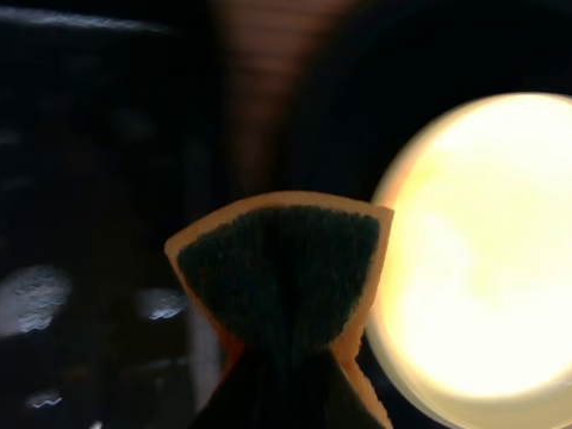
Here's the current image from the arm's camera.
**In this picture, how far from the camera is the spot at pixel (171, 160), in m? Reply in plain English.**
The camera is separated from the spot at pixel (171, 160) by 0.189 meters.

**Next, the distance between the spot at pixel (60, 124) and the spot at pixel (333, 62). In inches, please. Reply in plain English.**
The real-world distance between the spot at pixel (60, 124) and the spot at pixel (333, 62) is approximately 5.7 inches.

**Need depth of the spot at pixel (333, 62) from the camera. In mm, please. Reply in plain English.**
The camera sees the spot at pixel (333, 62) at a depth of 219 millimeters.

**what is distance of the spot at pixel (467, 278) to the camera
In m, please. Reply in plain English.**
Looking through the camera, the spot at pixel (467, 278) is about 0.225 meters away.

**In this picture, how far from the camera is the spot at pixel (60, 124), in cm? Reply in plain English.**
The depth of the spot at pixel (60, 124) is 17.6 centimeters.

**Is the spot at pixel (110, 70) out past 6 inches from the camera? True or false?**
True

